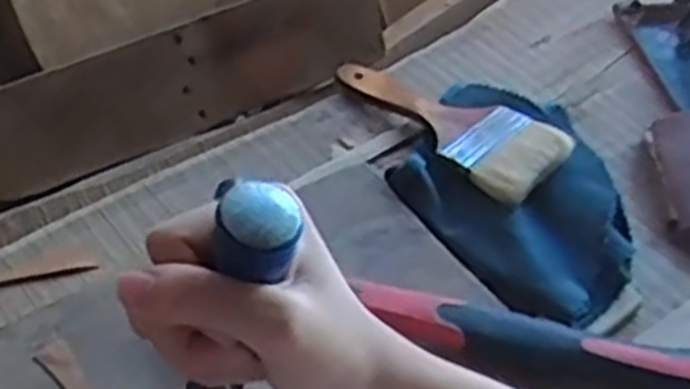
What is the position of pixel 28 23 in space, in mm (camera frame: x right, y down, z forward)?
(-228, -123, 644)

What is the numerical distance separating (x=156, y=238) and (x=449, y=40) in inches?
20.10

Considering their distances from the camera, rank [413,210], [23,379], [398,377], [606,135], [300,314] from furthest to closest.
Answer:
[606,135]
[413,210]
[23,379]
[398,377]
[300,314]

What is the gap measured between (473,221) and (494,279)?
0.151ft

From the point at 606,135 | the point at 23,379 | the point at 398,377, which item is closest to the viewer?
the point at 398,377

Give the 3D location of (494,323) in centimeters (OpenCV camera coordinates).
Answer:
(8.4, 7.3, 53.1)

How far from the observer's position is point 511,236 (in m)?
0.60

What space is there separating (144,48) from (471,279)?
29.9cm

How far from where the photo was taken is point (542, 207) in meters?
0.61

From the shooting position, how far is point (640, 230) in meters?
0.64

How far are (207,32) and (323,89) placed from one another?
0.373 feet

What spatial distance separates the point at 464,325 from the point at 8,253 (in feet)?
0.93

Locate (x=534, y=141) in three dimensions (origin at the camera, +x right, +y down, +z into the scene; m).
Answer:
(0.126, -0.036, 0.628)

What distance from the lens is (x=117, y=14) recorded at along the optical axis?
684 millimetres

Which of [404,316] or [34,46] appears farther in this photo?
[34,46]

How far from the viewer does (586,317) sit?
1.877 feet

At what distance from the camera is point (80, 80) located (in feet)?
2.15

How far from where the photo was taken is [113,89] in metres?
0.67

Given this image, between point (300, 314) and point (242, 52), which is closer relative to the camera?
point (300, 314)

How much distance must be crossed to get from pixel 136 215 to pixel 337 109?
179 millimetres

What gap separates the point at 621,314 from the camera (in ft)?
1.92

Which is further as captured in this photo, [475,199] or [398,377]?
[475,199]

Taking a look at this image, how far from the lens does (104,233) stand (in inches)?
23.13
